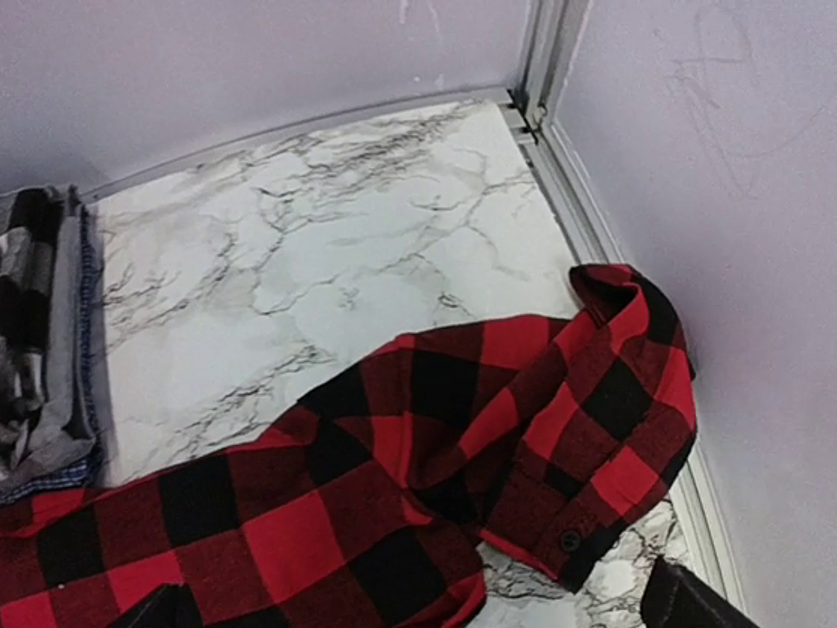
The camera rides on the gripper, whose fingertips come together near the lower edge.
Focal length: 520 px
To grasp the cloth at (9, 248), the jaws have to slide left.
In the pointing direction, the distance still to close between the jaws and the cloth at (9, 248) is 19.0 centimeters.
